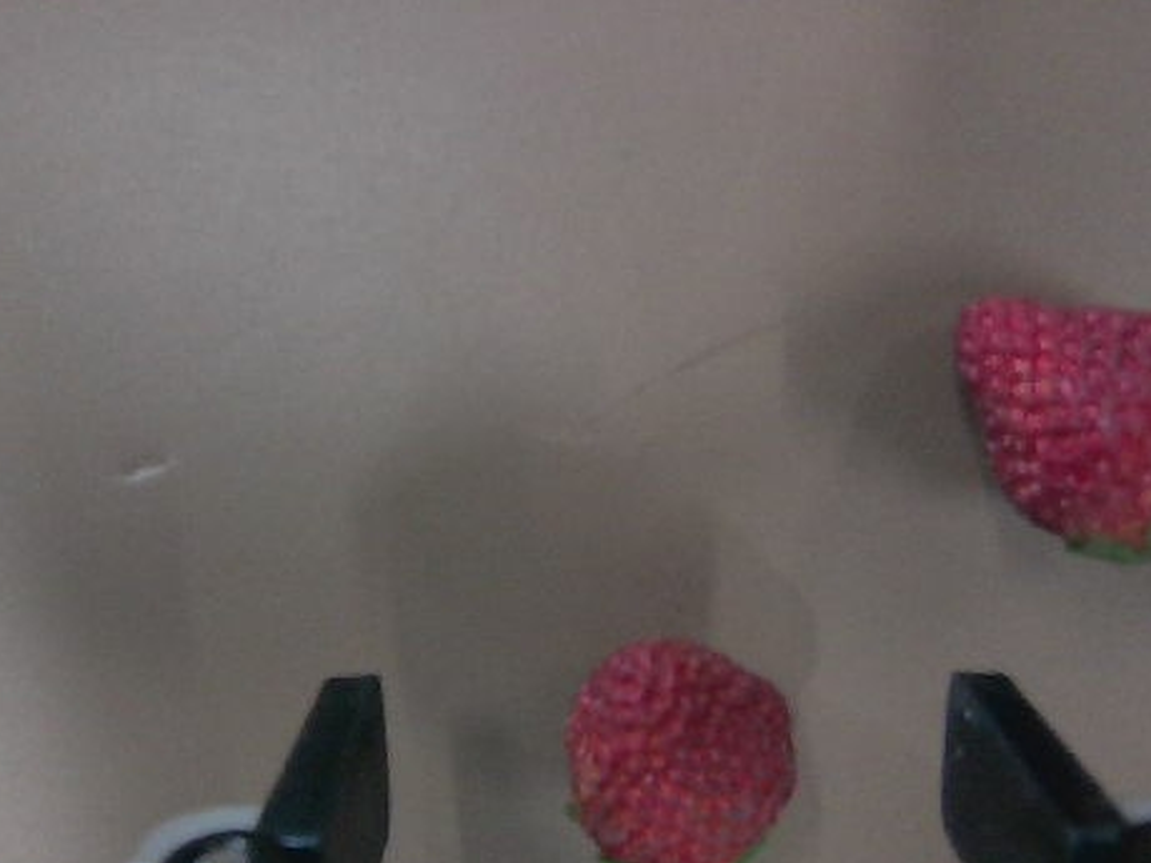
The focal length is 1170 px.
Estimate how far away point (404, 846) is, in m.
0.183
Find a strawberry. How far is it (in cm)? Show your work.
Position in the image: (1124, 441)
Opposite edges: (1095, 553), (1119, 312)
Apparent span = √((1119 - 1095)² + (553 - 312)²) = 242 px
Actual span ≈ 2.9 cm
Distance = focal length · actual span / apparent span = 1170 · 2.9 / 242 = 14.0 cm
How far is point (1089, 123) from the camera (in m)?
0.150
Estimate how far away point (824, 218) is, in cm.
15.3
